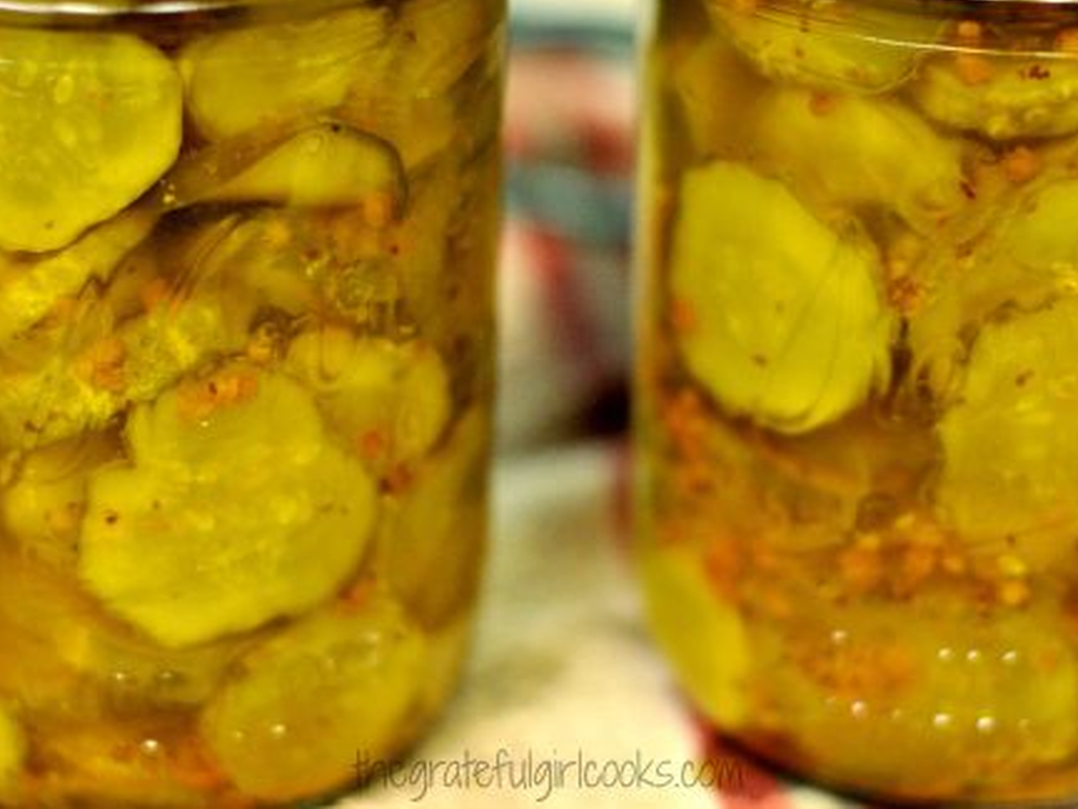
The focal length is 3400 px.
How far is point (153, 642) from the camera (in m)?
0.391
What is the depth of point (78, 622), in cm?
38.9
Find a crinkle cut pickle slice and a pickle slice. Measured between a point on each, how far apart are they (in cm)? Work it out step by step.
Crinkle cut pickle slice: at (225, 510), depth ≈ 38.6 cm
Pickle slice: at (927, 695), depth ≈ 40.7 cm
Offset in the image plane ≈ 8.5 cm
Depth offset = 40.7 − 38.6 = 2.1 cm
Distance = √(offset in the image plane² + depth offset²) = √(8.5² + 2.1²) = 8.8 cm
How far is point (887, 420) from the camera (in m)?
0.395
